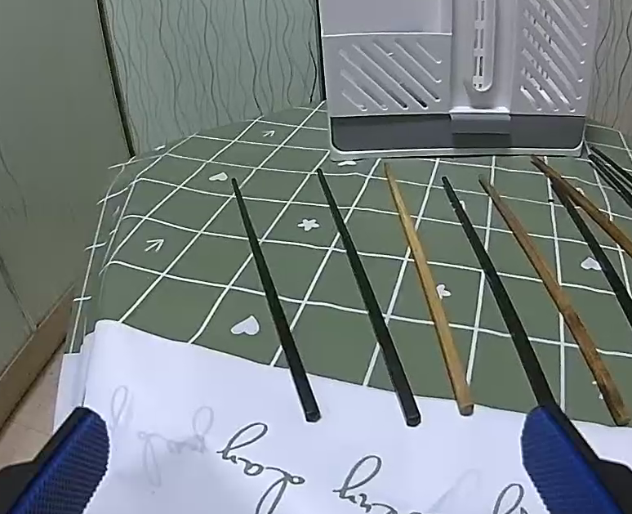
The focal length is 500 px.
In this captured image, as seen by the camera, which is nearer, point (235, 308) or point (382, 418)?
point (382, 418)

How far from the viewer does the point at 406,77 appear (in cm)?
38.8

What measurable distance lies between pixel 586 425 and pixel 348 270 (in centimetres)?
16.6

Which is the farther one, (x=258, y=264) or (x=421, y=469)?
(x=258, y=264)

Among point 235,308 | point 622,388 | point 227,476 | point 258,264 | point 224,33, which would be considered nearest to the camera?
point 227,476

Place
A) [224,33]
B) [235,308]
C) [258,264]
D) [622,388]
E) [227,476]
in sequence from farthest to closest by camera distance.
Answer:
[224,33] → [258,264] → [235,308] → [622,388] → [227,476]

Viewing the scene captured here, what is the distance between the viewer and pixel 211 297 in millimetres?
296

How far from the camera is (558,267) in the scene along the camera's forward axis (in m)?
0.295

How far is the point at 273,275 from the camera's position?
1.010 ft

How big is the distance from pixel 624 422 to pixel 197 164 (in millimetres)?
385

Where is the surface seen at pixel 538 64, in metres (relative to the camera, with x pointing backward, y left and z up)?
(-0.375, -0.189, 0.165)

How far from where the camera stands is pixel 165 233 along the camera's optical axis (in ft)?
1.159

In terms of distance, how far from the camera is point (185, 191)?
0.400m

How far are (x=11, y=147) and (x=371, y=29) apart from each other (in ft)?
2.151

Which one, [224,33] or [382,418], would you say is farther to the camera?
[224,33]

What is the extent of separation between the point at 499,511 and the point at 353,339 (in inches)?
4.65

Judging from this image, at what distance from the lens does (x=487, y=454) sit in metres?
0.197

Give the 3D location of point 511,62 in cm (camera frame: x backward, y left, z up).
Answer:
(-37.7, -16.4, 16.4)

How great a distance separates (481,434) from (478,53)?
0.306 meters

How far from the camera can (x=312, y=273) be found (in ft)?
1.011

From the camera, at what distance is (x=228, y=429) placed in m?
0.212

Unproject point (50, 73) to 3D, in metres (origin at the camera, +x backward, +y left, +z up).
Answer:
(-0.788, 0.488, 0.341)

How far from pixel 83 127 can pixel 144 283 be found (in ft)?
2.477
